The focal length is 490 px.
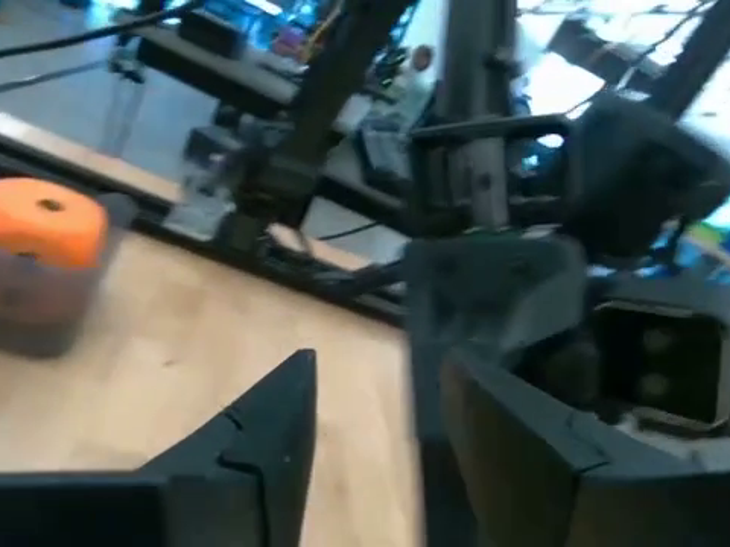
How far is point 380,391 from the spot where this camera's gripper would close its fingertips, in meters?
0.39

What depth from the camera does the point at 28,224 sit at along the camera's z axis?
1.017 ft

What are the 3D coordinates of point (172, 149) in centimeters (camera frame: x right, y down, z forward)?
(-124.6, -80.2, 310.9)

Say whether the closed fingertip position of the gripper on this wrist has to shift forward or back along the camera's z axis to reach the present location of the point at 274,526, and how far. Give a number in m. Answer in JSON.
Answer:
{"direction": "back", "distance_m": 0.046}

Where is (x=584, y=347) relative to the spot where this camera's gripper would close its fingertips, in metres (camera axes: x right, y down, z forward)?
(0.077, 0.007, 0.074)

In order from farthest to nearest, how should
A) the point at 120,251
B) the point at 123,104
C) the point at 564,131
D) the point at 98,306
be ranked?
the point at 123,104 → the point at 120,251 → the point at 98,306 → the point at 564,131

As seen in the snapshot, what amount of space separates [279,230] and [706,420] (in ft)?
1.78

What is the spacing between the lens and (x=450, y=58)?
1.015 feet

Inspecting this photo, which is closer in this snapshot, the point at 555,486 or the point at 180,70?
the point at 555,486

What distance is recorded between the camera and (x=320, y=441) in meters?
0.39

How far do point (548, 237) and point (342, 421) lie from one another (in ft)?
1.00

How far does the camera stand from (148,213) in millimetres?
534

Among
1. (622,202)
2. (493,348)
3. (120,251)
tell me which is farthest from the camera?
(120,251)

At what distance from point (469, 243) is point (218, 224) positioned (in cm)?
45.6

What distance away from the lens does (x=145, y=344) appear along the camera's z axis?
1.268ft

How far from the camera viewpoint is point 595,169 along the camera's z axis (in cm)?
22.5

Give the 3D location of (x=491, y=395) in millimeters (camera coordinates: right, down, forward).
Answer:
(20, 20, 81)

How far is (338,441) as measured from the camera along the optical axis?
0.40m

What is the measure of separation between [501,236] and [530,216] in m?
0.01

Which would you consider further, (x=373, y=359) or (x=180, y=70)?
(x=180, y=70)

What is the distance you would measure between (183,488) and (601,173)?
22.8 centimetres

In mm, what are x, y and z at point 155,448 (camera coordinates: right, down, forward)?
(-136, 114, 310)

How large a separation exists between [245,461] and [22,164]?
1.885 ft

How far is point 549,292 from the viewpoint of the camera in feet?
0.52

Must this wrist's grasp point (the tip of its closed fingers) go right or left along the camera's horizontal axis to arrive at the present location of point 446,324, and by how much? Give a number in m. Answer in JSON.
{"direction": "right", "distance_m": 0.022}

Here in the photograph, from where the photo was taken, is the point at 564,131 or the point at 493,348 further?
the point at 564,131

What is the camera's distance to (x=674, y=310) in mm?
178
